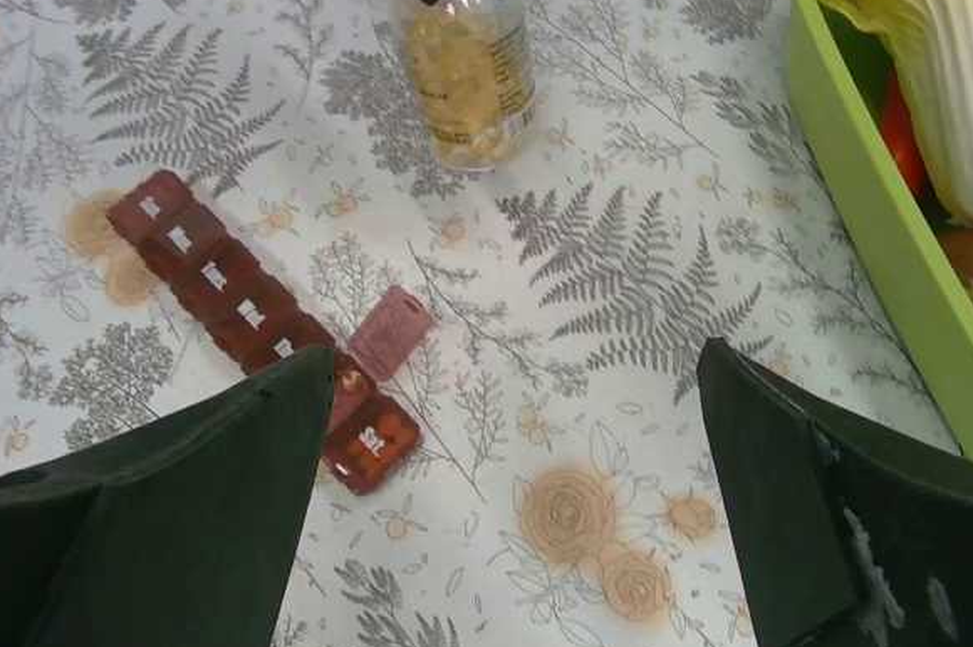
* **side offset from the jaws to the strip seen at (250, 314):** 12.7 cm left
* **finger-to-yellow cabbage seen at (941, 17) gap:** 25.3 cm
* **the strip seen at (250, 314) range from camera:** 30.9 cm
